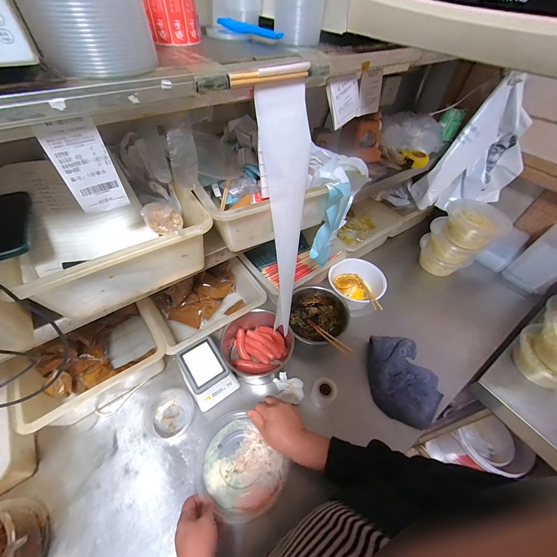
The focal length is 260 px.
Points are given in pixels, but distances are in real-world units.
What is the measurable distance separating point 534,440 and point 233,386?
2.341 feet

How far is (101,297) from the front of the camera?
1.311 ft

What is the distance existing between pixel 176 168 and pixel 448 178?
0.885 m

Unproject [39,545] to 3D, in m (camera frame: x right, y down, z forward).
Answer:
(-0.403, 0.451, 0.436)

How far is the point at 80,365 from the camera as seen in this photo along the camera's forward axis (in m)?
0.609

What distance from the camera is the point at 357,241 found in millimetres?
977

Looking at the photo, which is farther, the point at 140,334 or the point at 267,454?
the point at 140,334

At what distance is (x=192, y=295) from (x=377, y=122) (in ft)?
2.226

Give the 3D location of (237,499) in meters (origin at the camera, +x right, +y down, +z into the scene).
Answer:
(-0.072, 0.384, 0.449)

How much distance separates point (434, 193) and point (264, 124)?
75.4 cm

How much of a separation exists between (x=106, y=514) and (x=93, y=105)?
2.182 ft

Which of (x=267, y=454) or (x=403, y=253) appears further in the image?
(x=403, y=253)

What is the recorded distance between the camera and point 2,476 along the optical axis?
425mm

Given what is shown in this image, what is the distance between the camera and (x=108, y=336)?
69.0 cm

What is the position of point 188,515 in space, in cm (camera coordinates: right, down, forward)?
(-14.1, 37.4, 40.6)

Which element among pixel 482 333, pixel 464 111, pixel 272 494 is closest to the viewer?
pixel 272 494

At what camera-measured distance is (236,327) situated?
2.347ft

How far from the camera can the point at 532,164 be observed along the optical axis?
81.6 centimetres

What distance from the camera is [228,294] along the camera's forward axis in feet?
2.657

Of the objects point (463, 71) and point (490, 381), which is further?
point (463, 71)

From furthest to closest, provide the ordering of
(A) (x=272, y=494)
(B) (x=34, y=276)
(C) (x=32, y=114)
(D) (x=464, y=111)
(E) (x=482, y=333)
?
(D) (x=464, y=111) > (E) (x=482, y=333) > (A) (x=272, y=494) > (B) (x=34, y=276) > (C) (x=32, y=114)

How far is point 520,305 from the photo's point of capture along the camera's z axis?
0.829 m

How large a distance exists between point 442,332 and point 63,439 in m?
1.003
